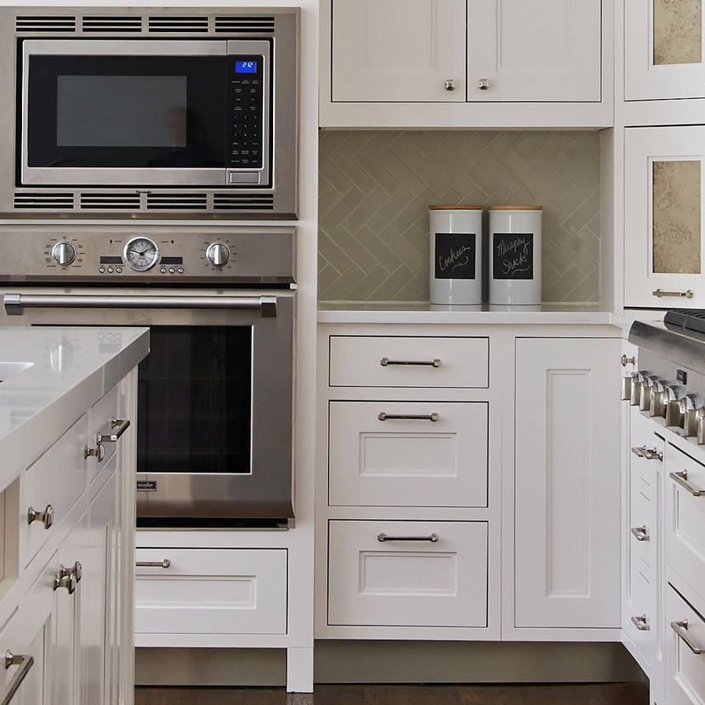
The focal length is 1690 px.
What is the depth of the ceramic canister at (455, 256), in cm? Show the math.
Edge pixels: (455, 206), (455, 307)
Actual size: about 27.9 cm
Size in pixels = 307 - 206 = 101 px
Depth = focal length * actual size / size in pixels = 1690 * 27.9 / 101 = 466.8 cm
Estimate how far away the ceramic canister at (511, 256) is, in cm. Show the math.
Edge pixels: (514, 206), (514, 307)
Actual size: about 27.8 cm
Size in pixels = 307 - 206 = 101 px
Depth = focal length * actual size / size in pixels = 1690 * 27.8 / 101 = 465.2 cm
